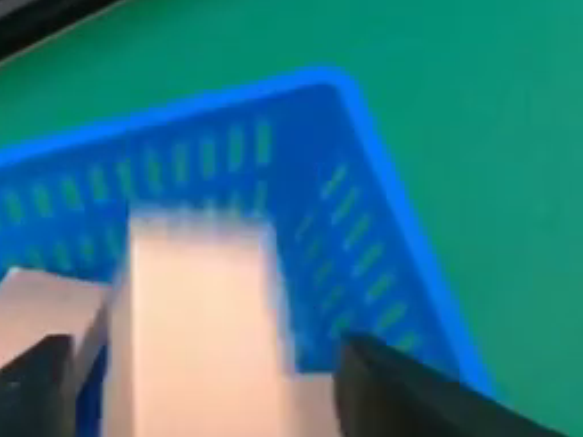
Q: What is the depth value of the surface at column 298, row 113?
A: 182 millimeters
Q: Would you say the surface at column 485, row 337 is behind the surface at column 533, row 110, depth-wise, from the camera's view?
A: no
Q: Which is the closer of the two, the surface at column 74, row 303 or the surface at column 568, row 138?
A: the surface at column 74, row 303
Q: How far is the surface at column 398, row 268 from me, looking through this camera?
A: 169 millimeters
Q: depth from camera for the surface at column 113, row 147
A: 172 millimeters
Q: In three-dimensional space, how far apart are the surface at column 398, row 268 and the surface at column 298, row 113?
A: 44 millimeters
